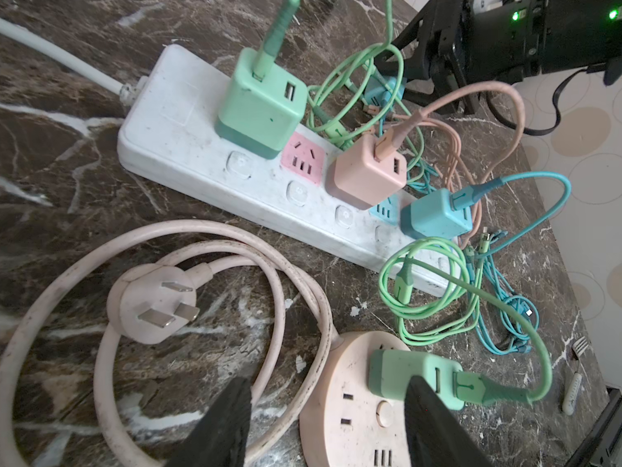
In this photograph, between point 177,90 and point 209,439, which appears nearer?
point 209,439

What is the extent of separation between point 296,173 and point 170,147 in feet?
0.258

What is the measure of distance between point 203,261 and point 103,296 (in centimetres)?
5.1

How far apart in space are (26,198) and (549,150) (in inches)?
35.53

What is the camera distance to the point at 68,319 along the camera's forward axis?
0.138 meters

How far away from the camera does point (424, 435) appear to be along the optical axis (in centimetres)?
7.5

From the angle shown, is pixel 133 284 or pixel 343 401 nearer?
pixel 133 284

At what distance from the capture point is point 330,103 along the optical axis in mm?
290

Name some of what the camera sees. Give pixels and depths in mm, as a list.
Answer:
- white power strip (174, 117): 162 mm
- free pink socket (304, 156): 208 mm
- round pink socket hub (345, 420): 166 mm
- pink three-prong plug (153, 301): 137 mm

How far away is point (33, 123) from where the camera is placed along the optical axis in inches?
6.05

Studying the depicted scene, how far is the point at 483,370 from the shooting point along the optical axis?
0.303 m

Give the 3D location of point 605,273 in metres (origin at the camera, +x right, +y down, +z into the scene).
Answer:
(0.634, 0.081, 0.556)

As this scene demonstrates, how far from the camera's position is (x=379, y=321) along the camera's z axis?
0.241 m

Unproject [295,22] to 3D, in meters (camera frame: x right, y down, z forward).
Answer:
(-0.015, -0.210, 0.298)

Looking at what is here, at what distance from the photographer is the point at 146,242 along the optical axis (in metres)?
0.164

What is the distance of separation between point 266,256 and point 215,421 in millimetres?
119

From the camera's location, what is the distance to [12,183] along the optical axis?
14.2 centimetres
